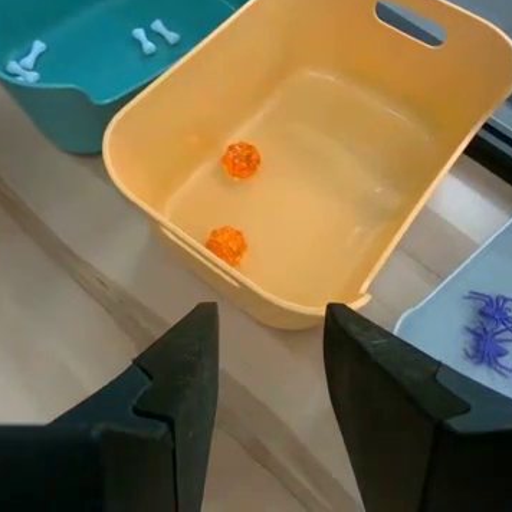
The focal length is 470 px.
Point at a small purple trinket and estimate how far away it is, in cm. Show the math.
Location: (488, 351)
Opposite edges: (484, 364), (494, 328)
Apparent size = sqrt((494 - 484)^2 + (364 - 328)^2) = 37 px
True size: about 2.1 cm
Distance from the camera = focal length * true size / apparent size = 470 * 2.1 / 37 = 26.7 cm
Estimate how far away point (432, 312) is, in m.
0.26
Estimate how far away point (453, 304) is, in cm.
26.3
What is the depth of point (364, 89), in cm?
32.1
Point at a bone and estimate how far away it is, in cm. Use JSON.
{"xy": [158, 28], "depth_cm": 34.6}
